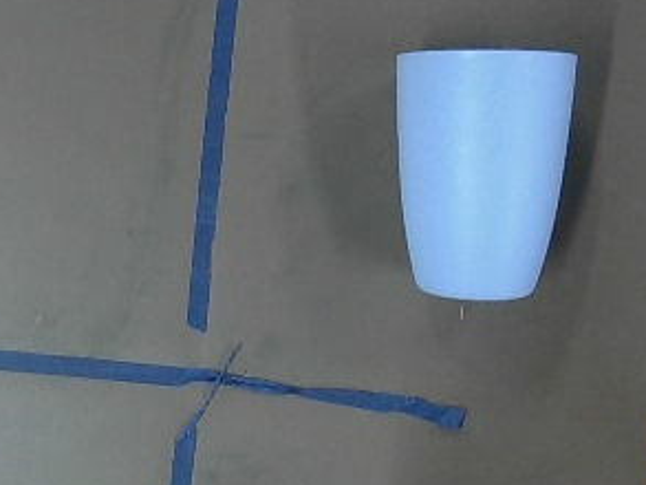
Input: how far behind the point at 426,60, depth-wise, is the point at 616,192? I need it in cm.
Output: 7.1 cm
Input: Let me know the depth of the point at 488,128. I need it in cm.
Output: 43.3 cm
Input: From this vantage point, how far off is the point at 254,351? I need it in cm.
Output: 49.7 cm
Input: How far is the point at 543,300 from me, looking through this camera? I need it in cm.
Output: 51.0 cm
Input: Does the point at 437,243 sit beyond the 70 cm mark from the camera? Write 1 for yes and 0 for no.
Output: 0
